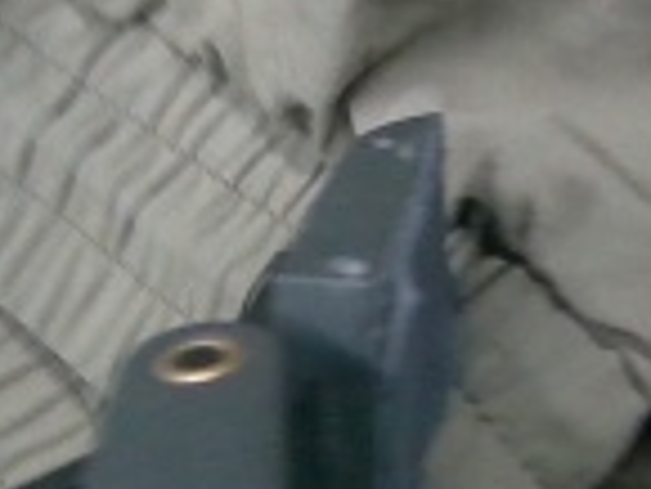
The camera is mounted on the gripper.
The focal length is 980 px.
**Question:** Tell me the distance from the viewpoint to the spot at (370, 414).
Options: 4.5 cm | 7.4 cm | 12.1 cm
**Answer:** 7.4 cm

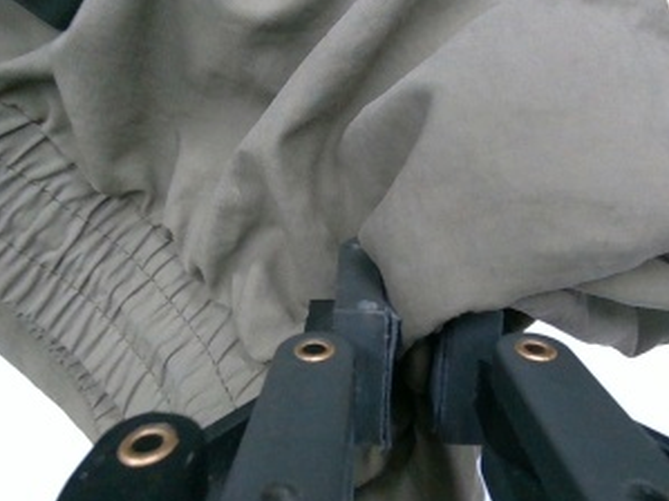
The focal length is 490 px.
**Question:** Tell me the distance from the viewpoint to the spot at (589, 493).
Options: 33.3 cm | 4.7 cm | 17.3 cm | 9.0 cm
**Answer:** 4.7 cm

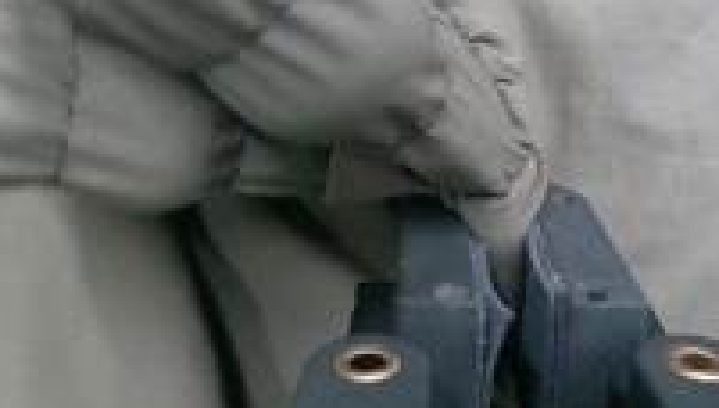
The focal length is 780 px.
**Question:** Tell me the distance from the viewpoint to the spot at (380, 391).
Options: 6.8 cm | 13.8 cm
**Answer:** 6.8 cm

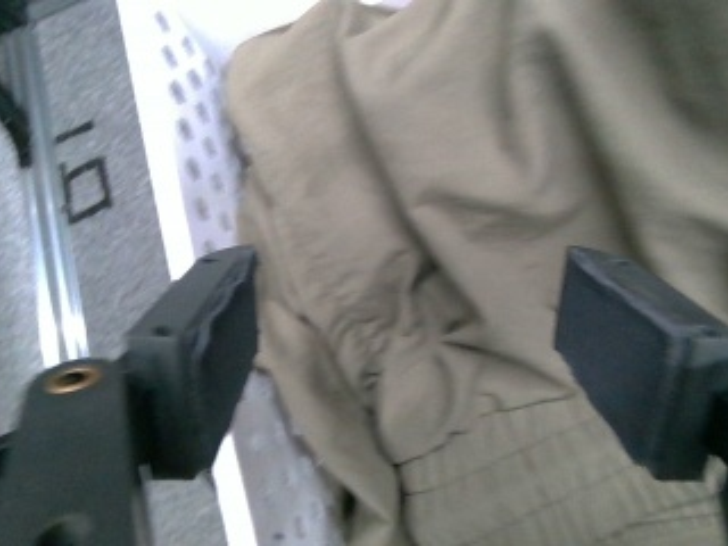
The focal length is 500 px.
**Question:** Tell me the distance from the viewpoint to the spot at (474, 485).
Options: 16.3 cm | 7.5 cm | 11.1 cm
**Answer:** 16.3 cm

